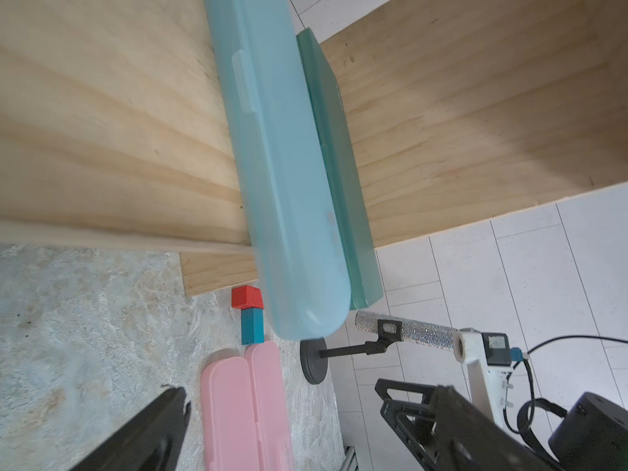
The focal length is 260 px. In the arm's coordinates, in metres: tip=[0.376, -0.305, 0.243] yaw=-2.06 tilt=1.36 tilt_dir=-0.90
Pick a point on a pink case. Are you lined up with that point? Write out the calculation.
Pink case: at (263, 354)
Where the gripper would land if it went straight down: (14, 426)
Gap right in the picture ≈ 0.260 m
Gap up in the picture ≈ 0.110 m
Picture right, in the arm's axes = (cos(yaw), sin(yaw)) = (cos(-2.06), sin(-2.06)) = (-0.470, -0.883)
Picture up, in the arm's axes = (-sin(yaw), cos(yaw)) = (0.883, -0.470)
Move = gap right × picture right + gap up × picture up = 0.260 × (-0.470, -0.883) + 0.110 × (0.883, -0.470) = (-0.025, -0.281) m
New position = tip + move = (0.376, -0.305) + (-0.025, -0.281) = (0.351, -0.586) m
Length of the move = √((-0.025)² + (-0.281)²) = 0.282 m
Lined up (within 0.02 m)? 0.282 ≥ 0.02, so no
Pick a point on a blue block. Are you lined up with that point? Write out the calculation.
Blue block: at (252, 316)
Where the gripper would land if it went straight down: (14, 426)
Gap right in the picture ≈ 0.204 m
Gap up in the picture ≈ 0.146 m
Picture right, in the arm's axes = (cos(yaw), sin(yaw)) = (cos(-2.06), sin(-2.06)) = (-0.470, -0.883)
Picture up, in the arm's axes = (-sin(yaw), cos(yaw)) = (0.883, -0.470)
Move = gap right × picture right + gap up × picture up = 0.204 × (-0.470, -0.883) + 0.146 × (0.883, -0.470) = (0.033, -0.249) m
New position = tip + move = (0.376, -0.305) + (0.033, -0.249) = (0.409, -0.554) m
Length of the move = √(0.033² + (-0.249)²) = 0.251 m
Lined up (within 0.02 m)? 0.251 ≥ 0.02, so no
